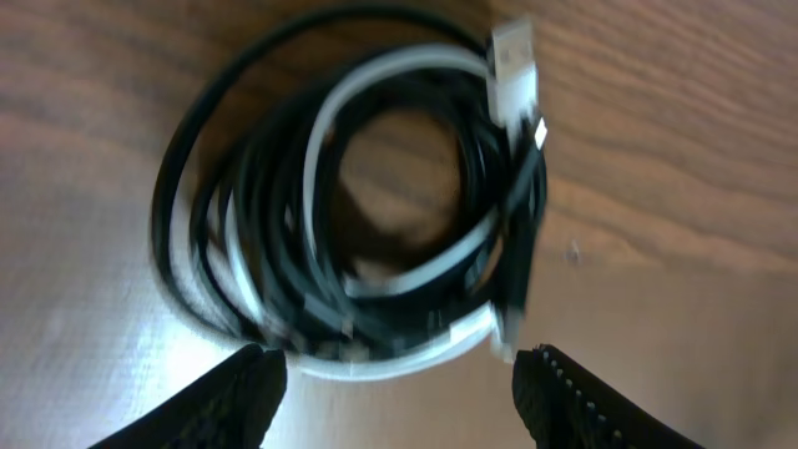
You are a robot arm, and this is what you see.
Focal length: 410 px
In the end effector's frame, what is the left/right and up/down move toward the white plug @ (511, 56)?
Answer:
3.1 cm to the right; 6.5 cm up
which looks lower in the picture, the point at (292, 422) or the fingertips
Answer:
the point at (292, 422)
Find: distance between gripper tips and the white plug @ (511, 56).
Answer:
approximately 8.6 cm
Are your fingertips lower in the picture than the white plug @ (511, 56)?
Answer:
yes
